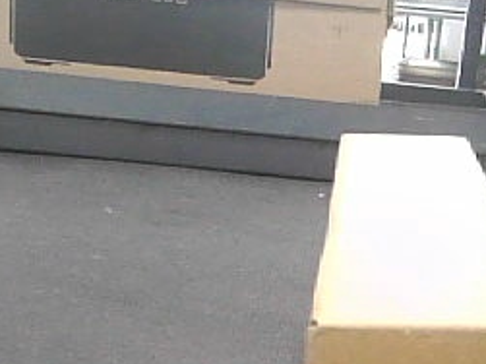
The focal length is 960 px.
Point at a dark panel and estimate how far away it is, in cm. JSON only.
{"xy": [140, 0], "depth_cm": 93.4}
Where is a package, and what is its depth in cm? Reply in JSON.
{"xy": [432, 339], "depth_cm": 20.9}
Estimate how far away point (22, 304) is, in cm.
59.6
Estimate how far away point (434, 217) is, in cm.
29.4
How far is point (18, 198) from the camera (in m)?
0.810
